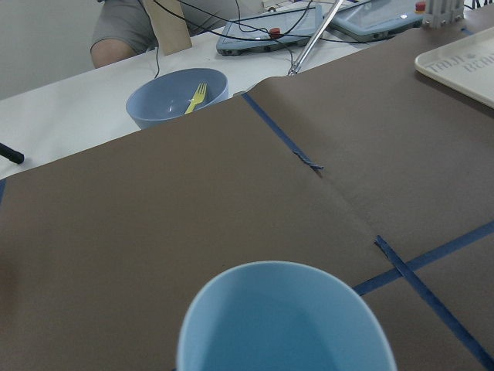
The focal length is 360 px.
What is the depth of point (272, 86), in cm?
59.0
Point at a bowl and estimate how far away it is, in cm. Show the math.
Position in the image: (162, 100)
Edge pixels: (127, 112), (225, 76)
Apparent size = sqrt((225 - 127)^2 + (112 - 76)^2) = 104 px
True size: about 19.5 cm
Distance = focal length * true size / apparent size = 360 * 19.5 / 104 = 67.5 cm
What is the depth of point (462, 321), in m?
0.271
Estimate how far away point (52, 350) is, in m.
0.317
